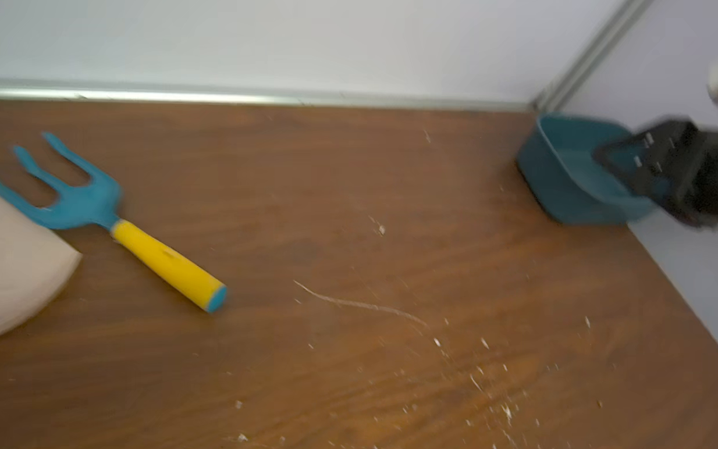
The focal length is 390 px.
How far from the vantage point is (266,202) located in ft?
1.34

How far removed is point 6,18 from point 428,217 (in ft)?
1.49

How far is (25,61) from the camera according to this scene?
39.7cm

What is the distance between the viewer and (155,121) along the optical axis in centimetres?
42.0

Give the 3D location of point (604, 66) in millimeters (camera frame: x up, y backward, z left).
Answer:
(253, -728, -427)

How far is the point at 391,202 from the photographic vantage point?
0.47 metres

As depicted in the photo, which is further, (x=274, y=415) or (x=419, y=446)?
(x=419, y=446)

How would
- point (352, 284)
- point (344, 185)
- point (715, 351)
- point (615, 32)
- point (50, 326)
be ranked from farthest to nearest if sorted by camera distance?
point (615, 32)
point (715, 351)
point (344, 185)
point (352, 284)
point (50, 326)

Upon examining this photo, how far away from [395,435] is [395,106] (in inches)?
16.90

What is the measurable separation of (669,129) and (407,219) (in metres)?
0.25

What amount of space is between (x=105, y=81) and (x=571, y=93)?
0.76m

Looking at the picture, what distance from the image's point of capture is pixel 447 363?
370 millimetres

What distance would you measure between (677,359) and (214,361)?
561 millimetres

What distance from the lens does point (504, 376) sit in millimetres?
385

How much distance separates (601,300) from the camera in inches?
19.99

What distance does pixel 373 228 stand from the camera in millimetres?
439

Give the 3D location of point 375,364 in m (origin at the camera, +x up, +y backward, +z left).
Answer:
(-0.120, -0.344, -0.014)

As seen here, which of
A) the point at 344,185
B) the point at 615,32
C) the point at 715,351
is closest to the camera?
the point at 344,185

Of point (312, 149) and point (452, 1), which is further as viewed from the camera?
point (452, 1)

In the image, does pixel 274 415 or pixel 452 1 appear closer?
pixel 274 415

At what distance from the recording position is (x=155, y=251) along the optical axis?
12.44 inches

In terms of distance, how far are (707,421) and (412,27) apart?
58.7 centimetres

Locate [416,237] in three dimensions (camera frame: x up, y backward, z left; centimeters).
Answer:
(-1.7, -45.4, -6.5)
